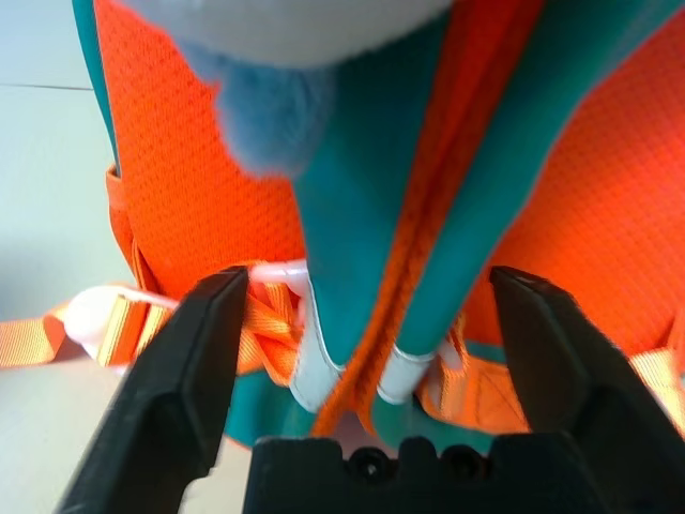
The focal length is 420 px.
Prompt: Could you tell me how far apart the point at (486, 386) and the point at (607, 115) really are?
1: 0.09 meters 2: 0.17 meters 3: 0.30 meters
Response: 1

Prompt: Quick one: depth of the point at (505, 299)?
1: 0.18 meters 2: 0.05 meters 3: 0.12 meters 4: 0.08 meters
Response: 3

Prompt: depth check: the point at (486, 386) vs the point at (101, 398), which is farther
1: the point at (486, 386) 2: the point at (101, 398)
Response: 2

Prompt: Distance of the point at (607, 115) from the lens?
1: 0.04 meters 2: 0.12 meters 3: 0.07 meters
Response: 2

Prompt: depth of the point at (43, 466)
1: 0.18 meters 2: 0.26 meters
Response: 1

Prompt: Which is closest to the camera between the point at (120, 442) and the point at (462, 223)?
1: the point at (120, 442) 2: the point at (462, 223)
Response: 1

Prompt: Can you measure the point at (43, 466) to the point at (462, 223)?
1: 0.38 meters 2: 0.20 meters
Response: 2

